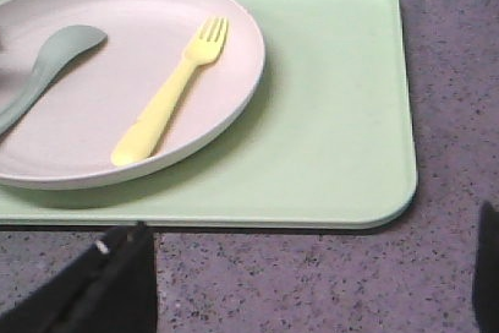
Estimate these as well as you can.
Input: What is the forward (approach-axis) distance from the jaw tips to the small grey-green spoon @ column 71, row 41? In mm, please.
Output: Moving straight along its axis, the tool tip reaches the level of the small grey-green spoon @ column 71, row 41 after 346 millimetres.
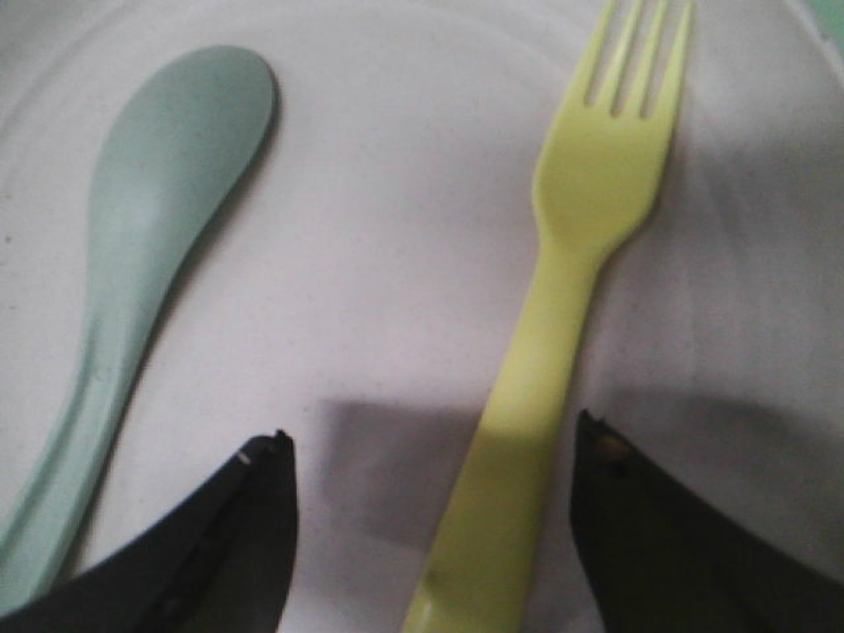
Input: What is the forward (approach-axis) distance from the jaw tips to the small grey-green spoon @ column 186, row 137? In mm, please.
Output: Moving straight along its axis, the tool tip reaches the level of the small grey-green spoon @ column 186, row 137 after 51 millimetres.
